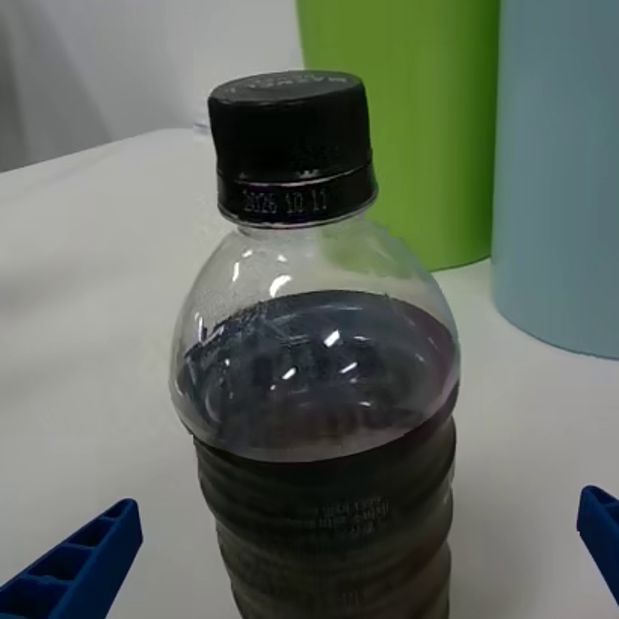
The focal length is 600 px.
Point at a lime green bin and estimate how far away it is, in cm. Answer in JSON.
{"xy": [418, 3], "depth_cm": 32.6}
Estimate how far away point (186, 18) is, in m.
0.704
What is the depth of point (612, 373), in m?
0.318
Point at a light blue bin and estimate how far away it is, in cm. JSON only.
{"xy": [610, 168], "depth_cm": 27.5}
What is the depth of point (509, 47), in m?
0.292
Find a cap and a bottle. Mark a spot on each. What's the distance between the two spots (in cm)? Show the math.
Cap: pixel (295, 145), depth ≈ 10.3 cm
Bottle: pixel (317, 390), depth ≈ 11.5 cm
Gap across the image ≈ 4.4 cm
Depth gap = 11.5 - 10.3 = 1.2 cm
Straight-line distance = √(gap across the image² + depth gap²) = √(4.4² + 1.2²) = 4.6 cm
